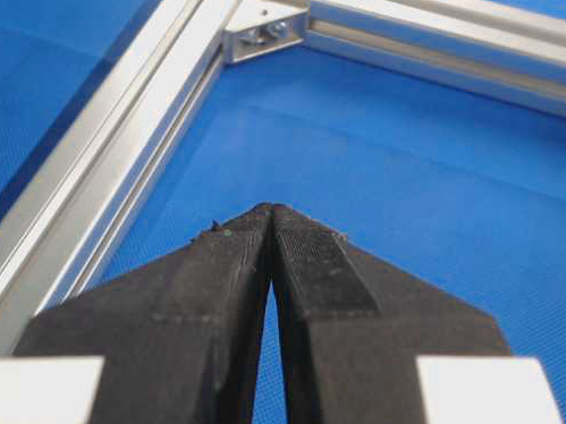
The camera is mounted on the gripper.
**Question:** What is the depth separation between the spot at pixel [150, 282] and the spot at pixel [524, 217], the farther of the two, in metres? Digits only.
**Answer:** 0.190

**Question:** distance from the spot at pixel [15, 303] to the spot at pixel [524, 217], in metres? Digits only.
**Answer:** 0.188

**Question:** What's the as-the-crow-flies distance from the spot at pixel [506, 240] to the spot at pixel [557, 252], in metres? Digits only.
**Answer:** 0.019

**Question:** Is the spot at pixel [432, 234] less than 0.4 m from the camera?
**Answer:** yep

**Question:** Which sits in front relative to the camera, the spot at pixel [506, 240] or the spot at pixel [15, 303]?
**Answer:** spot at pixel [15, 303]

